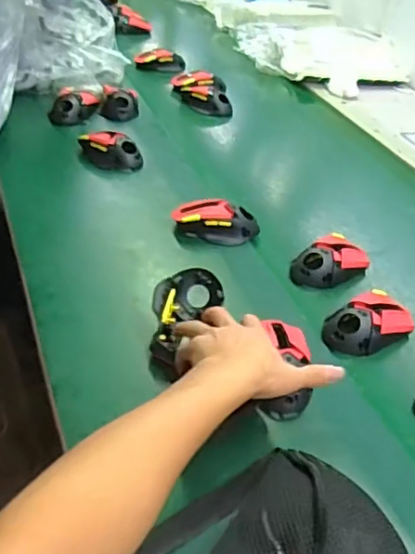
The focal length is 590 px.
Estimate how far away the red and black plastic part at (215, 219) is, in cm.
81.5
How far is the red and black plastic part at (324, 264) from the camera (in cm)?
78.7
